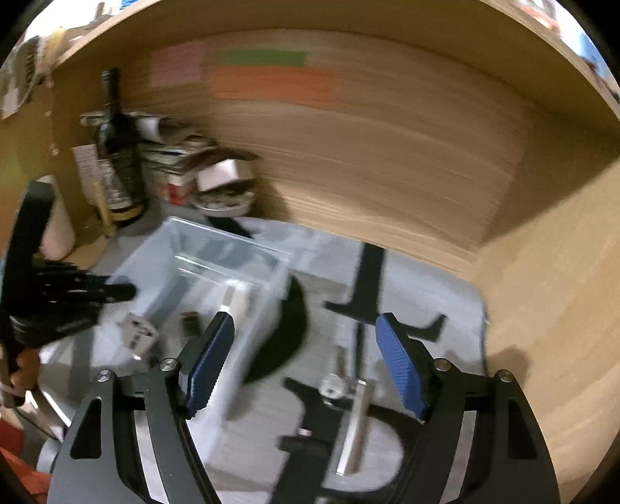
Say the depth of the grey mat at pixel (434,279). Answer in a sentence.
The depth is 33.0 cm.

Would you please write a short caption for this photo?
A gripper with blue-padded fingers reaches over a grey surface beside a translucent bin in a wood-walled workspace.

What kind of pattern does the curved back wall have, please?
Wood grain

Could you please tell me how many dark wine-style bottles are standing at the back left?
There is one dark bottle standing there.

